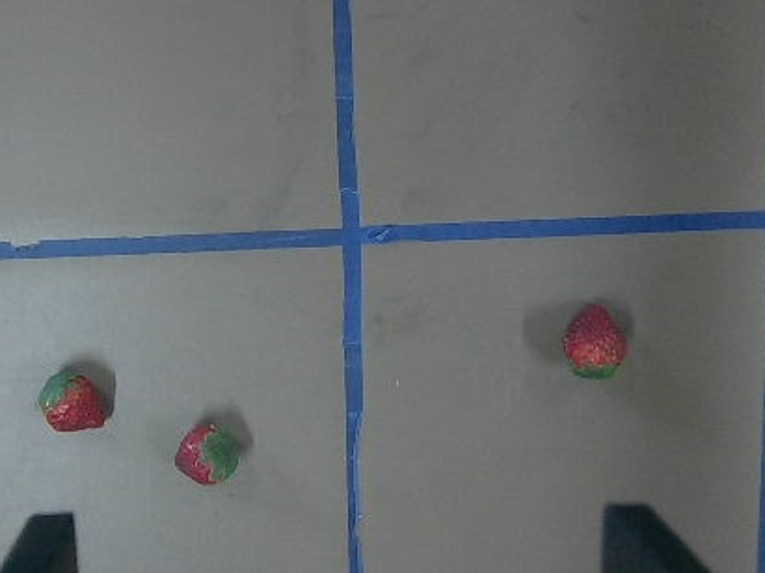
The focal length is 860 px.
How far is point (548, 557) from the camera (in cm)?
50.1
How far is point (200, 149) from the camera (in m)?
0.475
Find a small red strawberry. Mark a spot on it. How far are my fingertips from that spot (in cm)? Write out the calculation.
Where the fingertips would meet: pixel (334, 529), depth ≈ 16.0 cm
Small red strawberry: pixel (594, 341), depth ≈ 46.1 cm
Forward = object depth - fingertip depth = 46.1 - 16.0 = 30.1 cm
Right of the fingertips ≈ 16.2 cm
Down from the fingertips ≈ 0.8 cm
Total distance = √(forward² + right² + down²) = √(30.1² + 16.2² + 0.8²) = 34.2 cm
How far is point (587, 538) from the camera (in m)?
0.500
